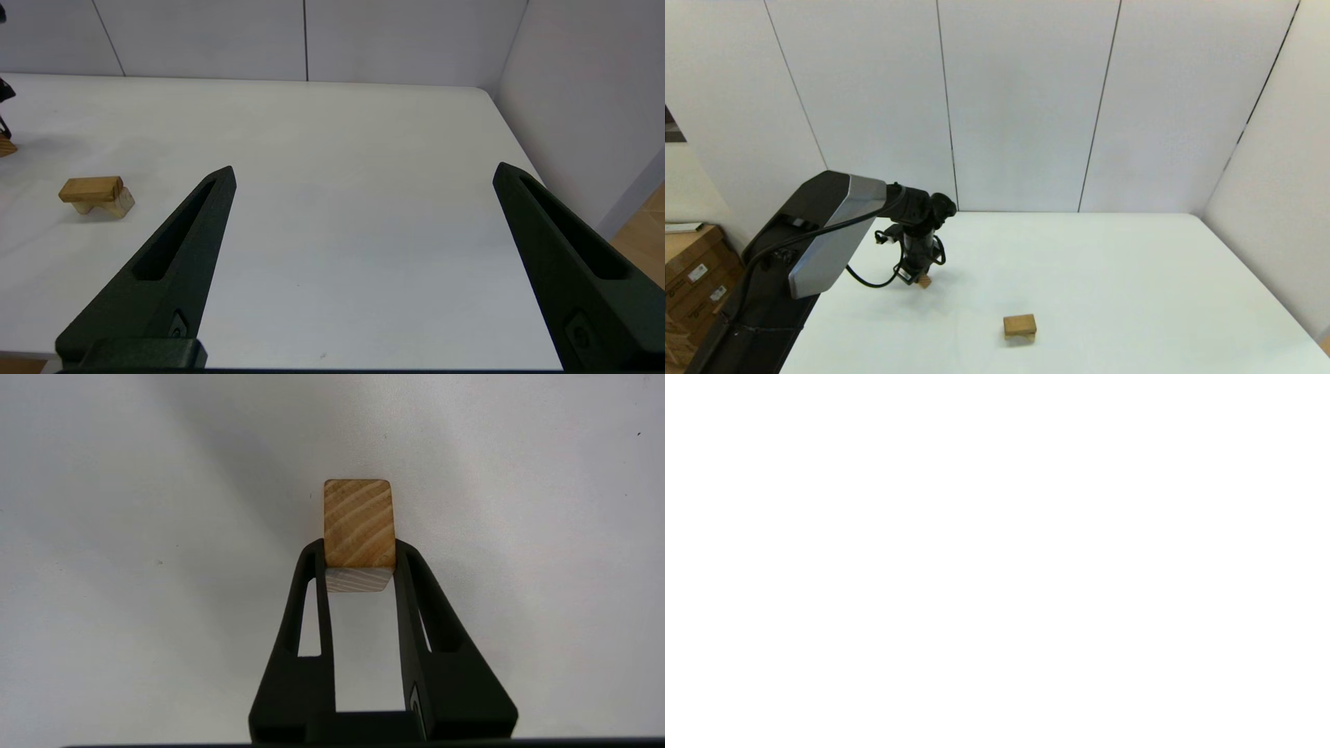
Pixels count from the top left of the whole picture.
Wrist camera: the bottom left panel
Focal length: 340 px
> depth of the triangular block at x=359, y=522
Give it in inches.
about 4.4 in
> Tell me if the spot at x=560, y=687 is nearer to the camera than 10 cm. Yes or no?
no
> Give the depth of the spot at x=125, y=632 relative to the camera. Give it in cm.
about 14.7 cm
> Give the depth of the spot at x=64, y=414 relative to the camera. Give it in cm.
about 10.8 cm
